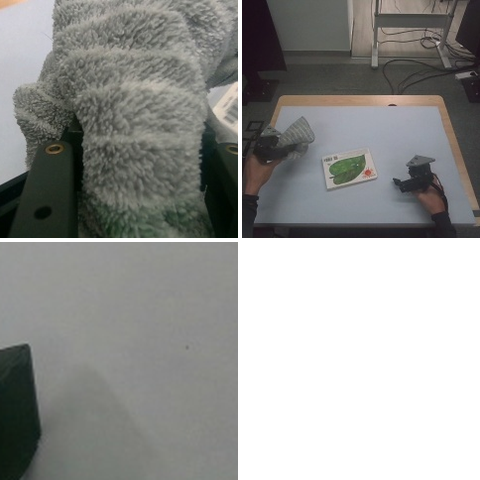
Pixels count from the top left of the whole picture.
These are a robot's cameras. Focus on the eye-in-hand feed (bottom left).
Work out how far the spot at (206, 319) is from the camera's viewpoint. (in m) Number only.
0.110
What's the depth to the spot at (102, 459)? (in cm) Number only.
9.9
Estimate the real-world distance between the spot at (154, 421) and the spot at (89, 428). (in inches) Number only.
0.6
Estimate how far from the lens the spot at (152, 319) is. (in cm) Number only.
11.2
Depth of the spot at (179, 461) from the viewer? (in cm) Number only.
9.6
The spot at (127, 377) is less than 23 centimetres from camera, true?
yes
